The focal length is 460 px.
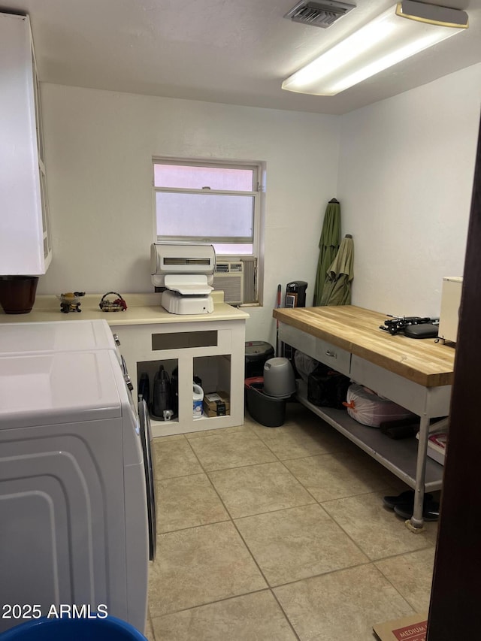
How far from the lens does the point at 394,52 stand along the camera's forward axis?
93.7 inches

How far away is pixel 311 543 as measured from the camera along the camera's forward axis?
219 cm

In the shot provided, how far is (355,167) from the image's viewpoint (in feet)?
12.8

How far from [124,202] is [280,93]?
1427 millimetres

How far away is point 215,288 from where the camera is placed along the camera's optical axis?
3.99 m

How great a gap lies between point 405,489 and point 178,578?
139cm

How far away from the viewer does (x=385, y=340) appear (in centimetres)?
271

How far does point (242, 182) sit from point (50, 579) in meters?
3.40

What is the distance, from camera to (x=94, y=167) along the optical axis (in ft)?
11.4

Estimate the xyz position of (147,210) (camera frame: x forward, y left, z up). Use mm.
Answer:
(3666, 738, 872)

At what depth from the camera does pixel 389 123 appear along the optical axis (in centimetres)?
345

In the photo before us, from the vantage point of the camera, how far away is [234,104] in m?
3.71

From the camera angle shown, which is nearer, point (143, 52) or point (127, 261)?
point (143, 52)

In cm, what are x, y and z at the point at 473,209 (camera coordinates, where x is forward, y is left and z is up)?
(59, -30, 14)

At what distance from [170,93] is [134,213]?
93 cm

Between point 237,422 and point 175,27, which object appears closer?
point 175,27

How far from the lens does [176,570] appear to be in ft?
6.57

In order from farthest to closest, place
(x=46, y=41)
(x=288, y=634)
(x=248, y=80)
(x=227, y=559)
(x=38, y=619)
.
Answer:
(x=248, y=80)
(x=46, y=41)
(x=227, y=559)
(x=288, y=634)
(x=38, y=619)

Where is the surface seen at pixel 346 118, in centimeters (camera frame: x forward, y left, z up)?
(399, -91, 175)

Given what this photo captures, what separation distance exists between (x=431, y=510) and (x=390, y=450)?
0.38 m

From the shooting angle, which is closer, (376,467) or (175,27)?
(175,27)

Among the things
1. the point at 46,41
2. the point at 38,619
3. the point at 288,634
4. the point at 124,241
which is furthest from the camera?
the point at 124,241

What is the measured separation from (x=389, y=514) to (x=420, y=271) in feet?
5.42
